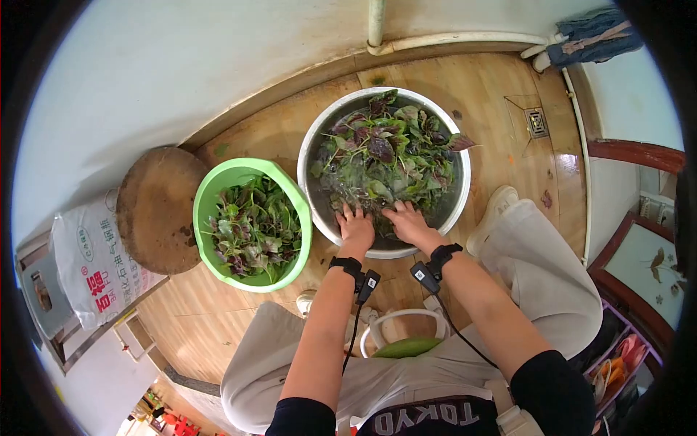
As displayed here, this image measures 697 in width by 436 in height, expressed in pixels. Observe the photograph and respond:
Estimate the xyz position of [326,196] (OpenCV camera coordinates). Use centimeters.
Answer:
(-6.8, -6.1, 54.6)

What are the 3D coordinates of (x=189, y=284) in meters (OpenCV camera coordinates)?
(-0.678, 0.260, 0.717)

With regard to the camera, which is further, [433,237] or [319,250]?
[319,250]

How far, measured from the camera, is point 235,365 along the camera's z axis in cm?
31.6

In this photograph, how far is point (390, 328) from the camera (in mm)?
691

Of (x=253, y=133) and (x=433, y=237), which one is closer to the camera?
(x=433, y=237)

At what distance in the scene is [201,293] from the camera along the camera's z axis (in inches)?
28.59

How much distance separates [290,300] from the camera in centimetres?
68.2

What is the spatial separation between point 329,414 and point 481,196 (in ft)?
2.037

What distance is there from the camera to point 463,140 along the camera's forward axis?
1.383 ft

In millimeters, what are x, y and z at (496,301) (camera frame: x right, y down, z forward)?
(212, 118, 269)

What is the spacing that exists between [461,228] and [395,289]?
0.270m

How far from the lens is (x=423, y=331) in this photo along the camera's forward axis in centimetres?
68.3

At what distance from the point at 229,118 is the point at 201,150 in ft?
0.588

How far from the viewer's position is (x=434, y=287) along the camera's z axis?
0.382m

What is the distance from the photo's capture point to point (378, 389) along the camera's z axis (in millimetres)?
344

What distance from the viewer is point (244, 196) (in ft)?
1.676

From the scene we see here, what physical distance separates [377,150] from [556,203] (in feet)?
2.105

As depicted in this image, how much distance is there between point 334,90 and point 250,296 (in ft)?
2.308

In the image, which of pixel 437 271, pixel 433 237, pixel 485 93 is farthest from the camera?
pixel 485 93

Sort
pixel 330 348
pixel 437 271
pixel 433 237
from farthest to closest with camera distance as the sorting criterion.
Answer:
pixel 433 237, pixel 437 271, pixel 330 348

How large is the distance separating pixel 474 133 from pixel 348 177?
37.0cm

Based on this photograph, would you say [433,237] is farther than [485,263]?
No
